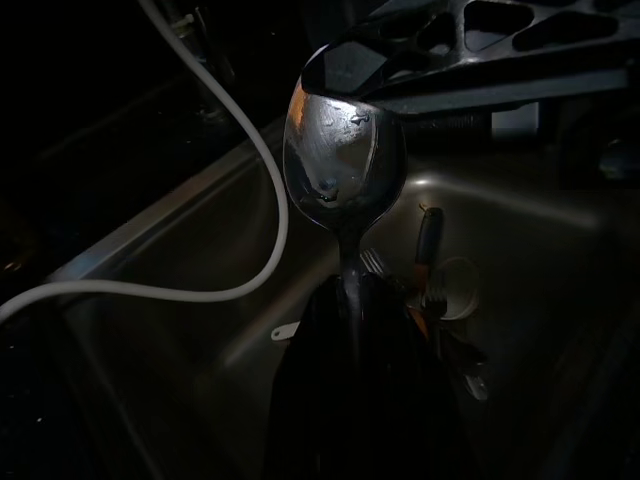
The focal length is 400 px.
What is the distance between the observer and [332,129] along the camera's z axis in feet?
0.32

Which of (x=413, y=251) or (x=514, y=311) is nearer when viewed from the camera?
(x=514, y=311)

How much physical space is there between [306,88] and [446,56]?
0.03m

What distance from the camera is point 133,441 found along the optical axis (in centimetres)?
23.4

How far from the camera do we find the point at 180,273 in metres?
0.42

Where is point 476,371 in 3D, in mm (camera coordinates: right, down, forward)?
(165, 138, 420)

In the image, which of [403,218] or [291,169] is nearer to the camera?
[291,169]

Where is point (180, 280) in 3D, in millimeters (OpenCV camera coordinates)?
(-148, 42, 422)

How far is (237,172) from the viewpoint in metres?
0.44

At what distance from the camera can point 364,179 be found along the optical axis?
100 millimetres

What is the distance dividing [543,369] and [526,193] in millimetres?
245

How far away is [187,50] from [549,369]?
464 millimetres

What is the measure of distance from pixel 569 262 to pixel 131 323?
0.48 metres

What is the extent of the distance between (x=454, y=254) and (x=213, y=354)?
329 millimetres

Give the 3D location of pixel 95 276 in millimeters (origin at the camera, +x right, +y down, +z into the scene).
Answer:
(-207, 33, 366)

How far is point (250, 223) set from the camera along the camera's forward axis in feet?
1.54

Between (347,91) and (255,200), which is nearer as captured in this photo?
(347,91)

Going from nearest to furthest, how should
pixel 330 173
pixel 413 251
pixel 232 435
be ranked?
1. pixel 330 173
2. pixel 232 435
3. pixel 413 251

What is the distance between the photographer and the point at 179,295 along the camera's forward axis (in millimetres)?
385

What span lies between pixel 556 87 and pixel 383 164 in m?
0.04

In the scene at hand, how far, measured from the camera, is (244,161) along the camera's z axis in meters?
0.45

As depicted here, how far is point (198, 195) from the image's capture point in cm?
42.1

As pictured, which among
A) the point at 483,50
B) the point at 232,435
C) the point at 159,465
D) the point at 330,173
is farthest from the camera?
the point at 232,435
